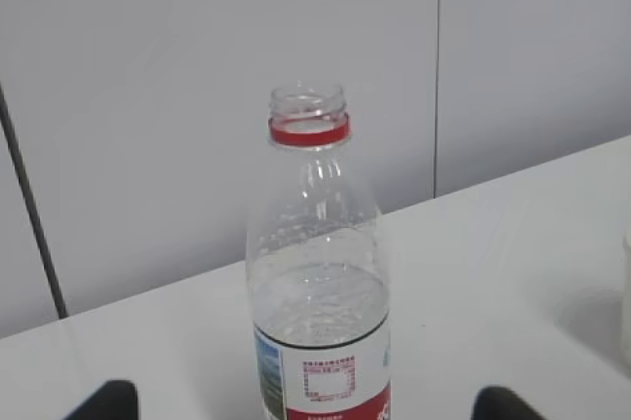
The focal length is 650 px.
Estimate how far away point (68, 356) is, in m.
0.468
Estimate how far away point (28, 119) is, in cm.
48.1
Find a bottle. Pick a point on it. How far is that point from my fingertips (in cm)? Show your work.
Where the fingertips would meet: pixel (309, 413), depth: about 12.0 cm
Bottle: pixel (316, 262), depth: about 25.0 cm
Forward = object depth - fingertip depth = 25.0 - 12.0 = 13.0 cm
Right of the fingertips: about 0.5 cm
Down from the fingertips: about -2.4 cm
Total distance = sqrt(forward^2 + right^2 + down^2) = sqrt(13.0^2 + 0.5^2 + (-2.4)^2) = 13.2 cm
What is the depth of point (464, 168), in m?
0.726
